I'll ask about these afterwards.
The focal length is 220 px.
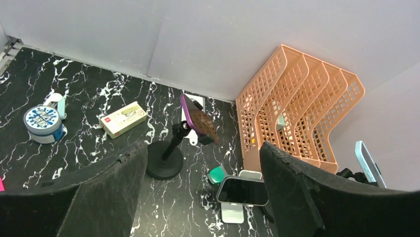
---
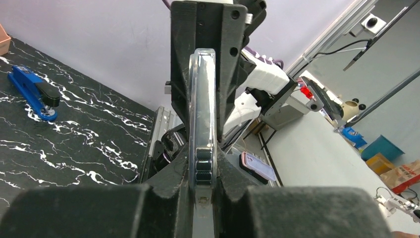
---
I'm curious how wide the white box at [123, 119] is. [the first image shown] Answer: 59 millimeters
